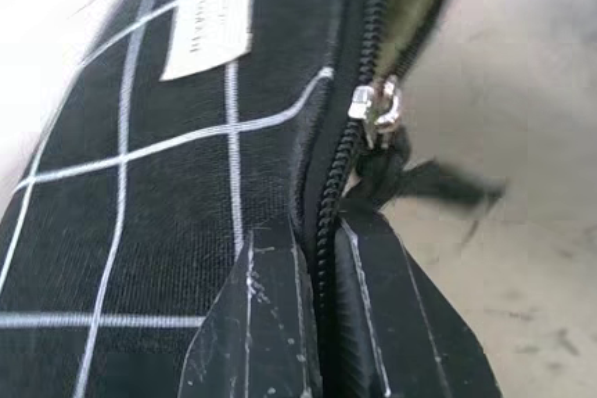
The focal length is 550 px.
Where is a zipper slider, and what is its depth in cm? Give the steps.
Position in the image: (377, 107)
Opposite edges: (374, 81), (374, 147)
Apparent size = 147 - 81 = 66 px
Real size ≈ 1.2 cm
Distance = focal length · real size / apparent size = 550 · 1.2 / 66 = 10.0 cm
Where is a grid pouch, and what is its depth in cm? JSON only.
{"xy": [232, 90], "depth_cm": 12.3}
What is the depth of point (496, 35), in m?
0.216
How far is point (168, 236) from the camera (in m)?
0.119
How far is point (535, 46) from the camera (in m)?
0.216
